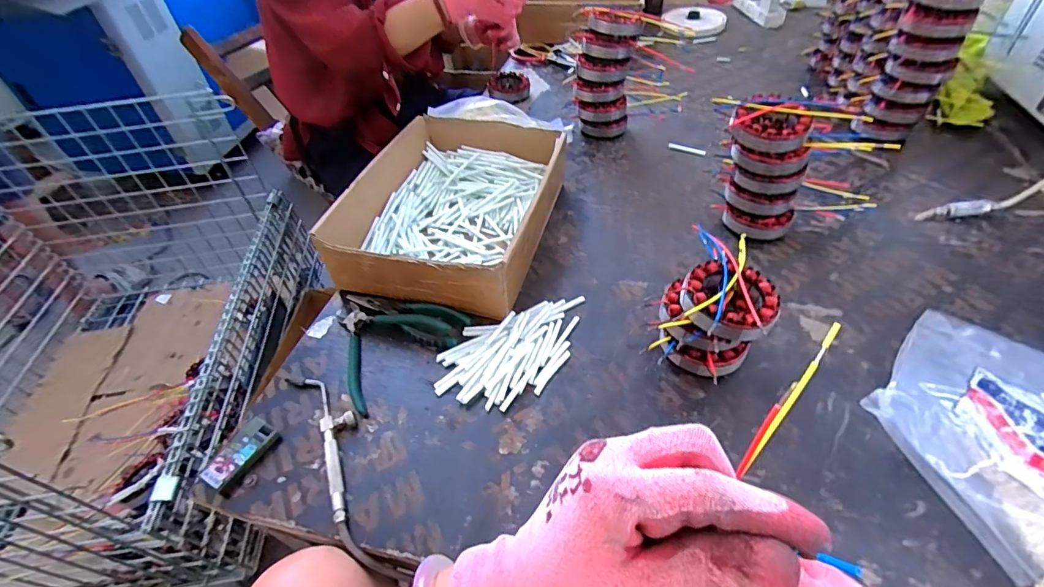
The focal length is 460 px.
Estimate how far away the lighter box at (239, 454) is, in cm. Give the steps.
Endpoints: (269, 424), (208, 486)
True size ≈ 8.3 cm
Size in pixels = √((269 - 208)² + (486 - 424)²) = 87 px
Distance = focal length × true size / size in pixels = 460 × 8.3 / 87 = 43.9 cm
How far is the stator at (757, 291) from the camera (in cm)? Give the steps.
Endpoints: (689, 303), (779, 303)
True size ≈ 8.7 cm
Size in pixels = 779 - 689 = 90 px
Distance = focal length × true size / size in pixels = 460 × 8.7 / 90 = 44.5 cm
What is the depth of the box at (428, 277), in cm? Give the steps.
Endpoints: (312, 228), (529, 269)
True size ≈ 30.7 cm
Size in pixels = √((529 - 312)² + (269 - 228)²) = 221 px
Distance = focal length × true size / size in pixels = 460 × 30.7 / 221 = 63.9 cm
